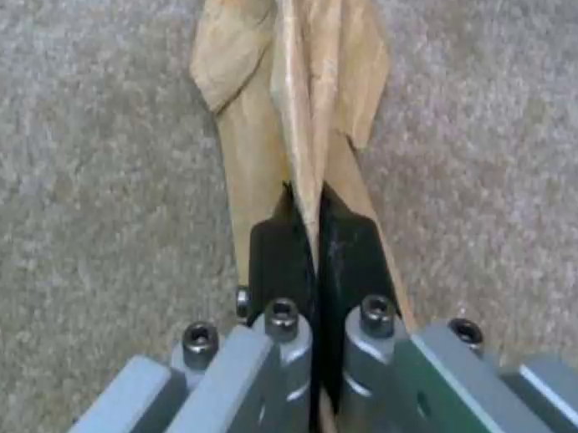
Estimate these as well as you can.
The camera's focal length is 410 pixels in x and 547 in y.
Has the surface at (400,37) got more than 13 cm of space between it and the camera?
yes
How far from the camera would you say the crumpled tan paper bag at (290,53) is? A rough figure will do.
approximately 12 cm
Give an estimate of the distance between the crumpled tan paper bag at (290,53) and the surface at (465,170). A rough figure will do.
approximately 9 cm
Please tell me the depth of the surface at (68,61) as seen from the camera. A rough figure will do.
approximately 14 cm
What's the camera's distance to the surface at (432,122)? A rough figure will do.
approximately 17 cm
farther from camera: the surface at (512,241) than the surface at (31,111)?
yes
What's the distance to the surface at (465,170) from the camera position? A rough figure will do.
approximately 17 cm
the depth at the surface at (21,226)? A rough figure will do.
approximately 12 cm
